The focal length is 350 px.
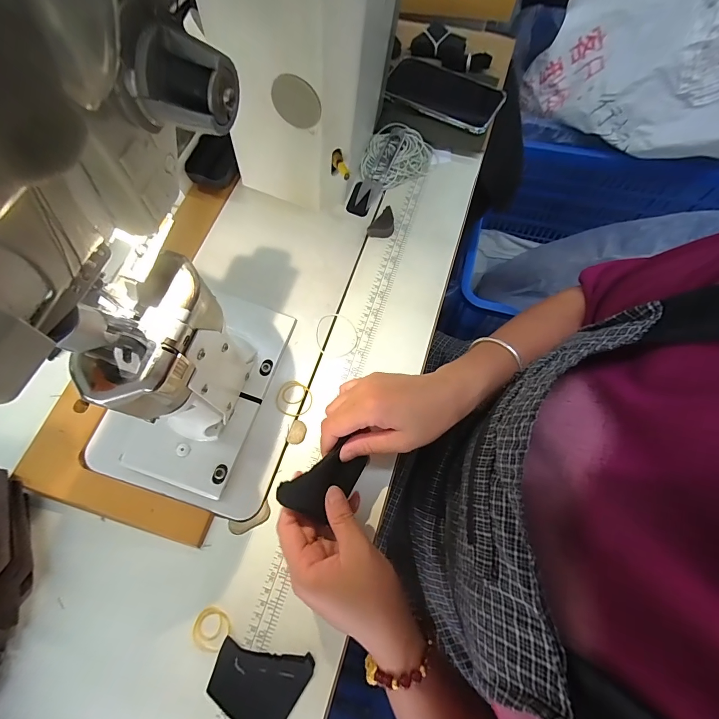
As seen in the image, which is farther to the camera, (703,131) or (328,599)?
(703,131)

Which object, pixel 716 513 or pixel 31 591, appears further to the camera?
pixel 31 591

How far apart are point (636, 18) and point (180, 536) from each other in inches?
42.01

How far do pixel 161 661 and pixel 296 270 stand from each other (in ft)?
1.296

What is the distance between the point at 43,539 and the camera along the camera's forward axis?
1.108 ft

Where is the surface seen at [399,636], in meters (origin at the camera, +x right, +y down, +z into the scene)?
(0.028, 0.192, 0.246)

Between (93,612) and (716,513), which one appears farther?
(93,612)

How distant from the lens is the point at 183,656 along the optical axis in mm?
303

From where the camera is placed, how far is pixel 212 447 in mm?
346

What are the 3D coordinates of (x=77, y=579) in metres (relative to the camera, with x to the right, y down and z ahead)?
(-0.260, 0.203, 0.326)

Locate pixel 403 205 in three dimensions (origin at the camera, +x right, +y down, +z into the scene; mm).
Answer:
(58, -200, 461)

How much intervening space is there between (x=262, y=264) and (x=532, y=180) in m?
0.683

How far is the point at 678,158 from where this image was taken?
0.683m

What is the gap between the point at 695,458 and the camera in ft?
0.540

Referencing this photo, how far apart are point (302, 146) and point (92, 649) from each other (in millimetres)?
507

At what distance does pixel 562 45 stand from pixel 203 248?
0.786 meters

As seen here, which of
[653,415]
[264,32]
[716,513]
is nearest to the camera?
[716,513]

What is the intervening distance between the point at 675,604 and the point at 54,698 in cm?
45.0

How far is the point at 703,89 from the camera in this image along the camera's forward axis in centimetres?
60.0

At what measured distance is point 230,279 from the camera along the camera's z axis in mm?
408

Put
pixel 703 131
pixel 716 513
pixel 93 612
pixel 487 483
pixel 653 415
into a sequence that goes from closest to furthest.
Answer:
pixel 716 513
pixel 653 415
pixel 487 483
pixel 93 612
pixel 703 131

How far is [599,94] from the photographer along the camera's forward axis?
0.667m

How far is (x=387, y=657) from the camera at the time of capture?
9.53 inches
